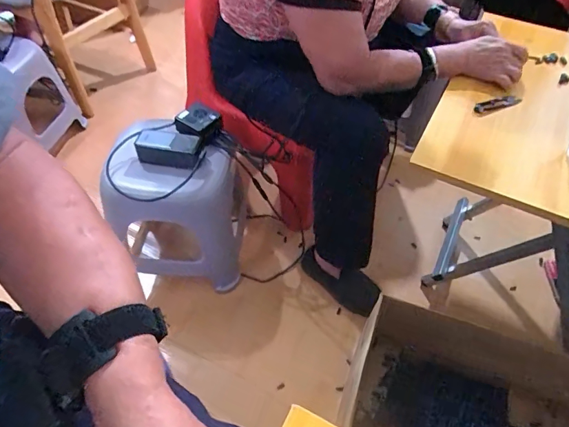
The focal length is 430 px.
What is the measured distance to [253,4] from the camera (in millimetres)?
876

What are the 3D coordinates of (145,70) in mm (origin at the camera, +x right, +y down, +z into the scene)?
(-615, -634, 1898)

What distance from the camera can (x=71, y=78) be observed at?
1.513 meters

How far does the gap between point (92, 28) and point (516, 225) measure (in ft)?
6.146

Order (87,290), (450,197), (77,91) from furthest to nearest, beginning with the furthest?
1. (77,91)
2. (450,197)
3. (87,290)

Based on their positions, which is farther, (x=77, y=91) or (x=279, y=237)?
(x=77, y=91)

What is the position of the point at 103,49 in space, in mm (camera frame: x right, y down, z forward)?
(-828, -750, 1962)

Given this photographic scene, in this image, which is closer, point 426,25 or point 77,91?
point 426,25

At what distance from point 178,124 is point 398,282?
696 mm

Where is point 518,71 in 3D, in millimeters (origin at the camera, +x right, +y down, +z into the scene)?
(429, -260, 786)

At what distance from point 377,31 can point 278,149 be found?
356 millimetres

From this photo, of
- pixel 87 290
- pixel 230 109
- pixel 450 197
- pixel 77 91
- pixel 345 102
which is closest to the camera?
pixel 87 290

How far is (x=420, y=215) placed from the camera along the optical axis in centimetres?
131.3

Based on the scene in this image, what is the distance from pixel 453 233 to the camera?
1233 millimetres

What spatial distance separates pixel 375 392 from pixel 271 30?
2.613ft

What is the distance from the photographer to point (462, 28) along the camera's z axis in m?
0.923

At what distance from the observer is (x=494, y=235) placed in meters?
1.160

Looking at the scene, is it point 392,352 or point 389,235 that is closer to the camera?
point 392,352

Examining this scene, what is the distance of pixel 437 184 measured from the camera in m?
1.247

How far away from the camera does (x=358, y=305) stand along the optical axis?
3.419 feet

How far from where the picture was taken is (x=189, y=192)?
926 millimetres

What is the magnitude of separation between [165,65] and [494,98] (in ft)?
5.783

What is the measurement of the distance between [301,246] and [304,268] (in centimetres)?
6.2
